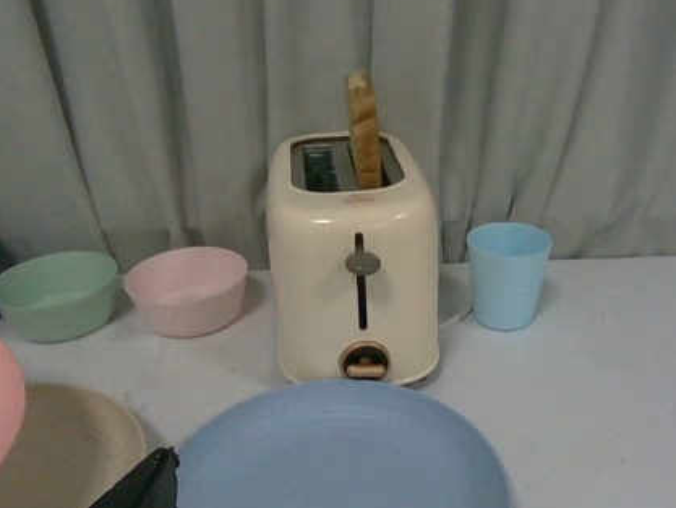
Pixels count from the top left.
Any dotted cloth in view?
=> No.
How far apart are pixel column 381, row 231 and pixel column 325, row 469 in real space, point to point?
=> Just about 17.4 cm.
